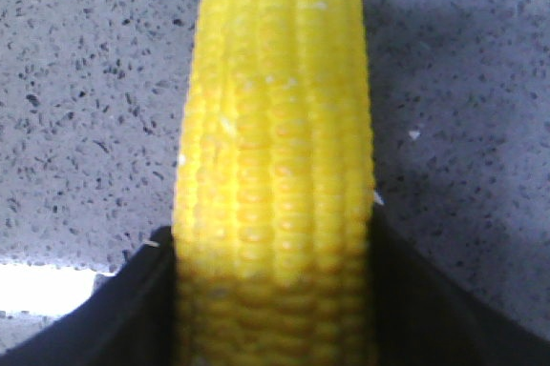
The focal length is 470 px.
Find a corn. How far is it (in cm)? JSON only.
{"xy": [274, 184], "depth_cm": 9.5}
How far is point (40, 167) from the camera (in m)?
0.139
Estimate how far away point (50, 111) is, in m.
0.141
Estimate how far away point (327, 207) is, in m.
0.096
